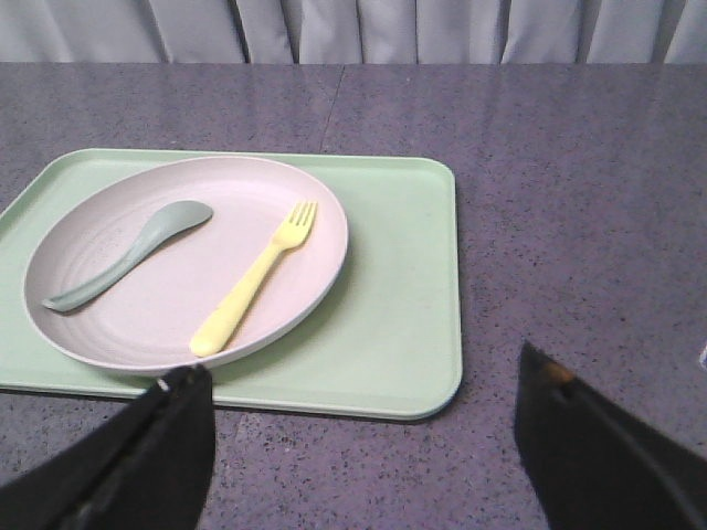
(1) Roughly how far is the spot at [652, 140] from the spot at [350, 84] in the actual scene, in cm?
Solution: 32.5 cm
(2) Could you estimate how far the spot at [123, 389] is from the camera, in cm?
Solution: 32.5 cm
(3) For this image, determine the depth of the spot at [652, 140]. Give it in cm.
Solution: 52.3 cm
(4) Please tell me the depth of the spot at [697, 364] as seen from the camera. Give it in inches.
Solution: 13.1 in
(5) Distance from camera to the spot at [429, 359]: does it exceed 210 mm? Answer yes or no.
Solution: yes
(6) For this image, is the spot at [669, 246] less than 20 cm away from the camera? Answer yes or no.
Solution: no
